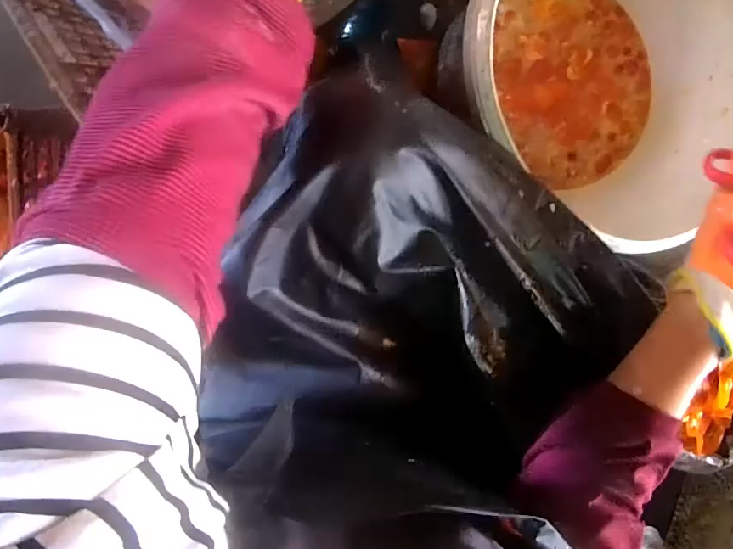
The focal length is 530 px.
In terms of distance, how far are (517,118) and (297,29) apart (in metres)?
0.380

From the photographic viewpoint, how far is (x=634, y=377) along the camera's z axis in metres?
0.314

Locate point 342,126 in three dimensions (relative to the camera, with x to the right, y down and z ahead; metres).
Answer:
(-0.014, -0.086, 0.296)

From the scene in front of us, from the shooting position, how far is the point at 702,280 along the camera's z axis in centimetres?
29.0

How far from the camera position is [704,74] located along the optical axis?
458 millimetres

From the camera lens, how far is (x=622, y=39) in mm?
550

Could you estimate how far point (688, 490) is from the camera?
0.931 m

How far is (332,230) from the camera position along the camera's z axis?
30.7cm

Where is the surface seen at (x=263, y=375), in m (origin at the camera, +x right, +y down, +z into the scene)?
(-0.069, 0.070, 0.348)

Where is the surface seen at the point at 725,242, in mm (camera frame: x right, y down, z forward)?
(248, -14, 300)

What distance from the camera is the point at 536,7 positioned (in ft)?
1.779

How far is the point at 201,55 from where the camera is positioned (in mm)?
219

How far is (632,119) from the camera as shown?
1.911 feet
